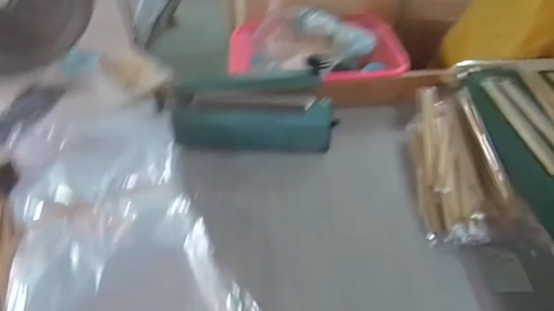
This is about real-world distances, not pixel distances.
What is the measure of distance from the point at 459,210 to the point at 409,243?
87 mm

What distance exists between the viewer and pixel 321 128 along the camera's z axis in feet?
2.222

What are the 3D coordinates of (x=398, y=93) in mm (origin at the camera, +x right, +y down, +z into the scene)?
(256, -132, 798)

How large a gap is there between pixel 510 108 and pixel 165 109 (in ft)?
1.860

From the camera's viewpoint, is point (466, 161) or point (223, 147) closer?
point (466, 161)

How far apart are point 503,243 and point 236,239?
1.285 ft

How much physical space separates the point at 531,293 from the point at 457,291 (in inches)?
3.81

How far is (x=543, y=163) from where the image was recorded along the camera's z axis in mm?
508

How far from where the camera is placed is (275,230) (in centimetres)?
59.4

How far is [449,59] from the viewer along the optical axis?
854 mm

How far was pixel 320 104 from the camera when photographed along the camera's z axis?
0.665m

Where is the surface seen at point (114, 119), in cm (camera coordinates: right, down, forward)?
(-28.7, -6.4, 66.6)

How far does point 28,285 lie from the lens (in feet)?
1.497

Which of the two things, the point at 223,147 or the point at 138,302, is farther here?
the point at 223,147

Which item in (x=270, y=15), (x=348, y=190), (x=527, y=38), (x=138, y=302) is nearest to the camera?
(x=138, y=302)

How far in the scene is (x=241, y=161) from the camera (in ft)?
2.295

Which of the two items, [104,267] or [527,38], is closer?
[104,267]

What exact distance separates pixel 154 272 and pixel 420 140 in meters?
0.474

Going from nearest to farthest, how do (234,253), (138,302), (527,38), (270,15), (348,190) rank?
(138,302) < (234,253) < (348,190) < (527,38) < (270,15)

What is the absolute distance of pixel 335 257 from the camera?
555 mm

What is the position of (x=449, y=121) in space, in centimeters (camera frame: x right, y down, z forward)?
(30.2, -6.0, 66.0)

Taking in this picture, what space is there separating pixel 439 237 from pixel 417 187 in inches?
3.38

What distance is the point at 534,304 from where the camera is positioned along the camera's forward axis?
1.641 ft
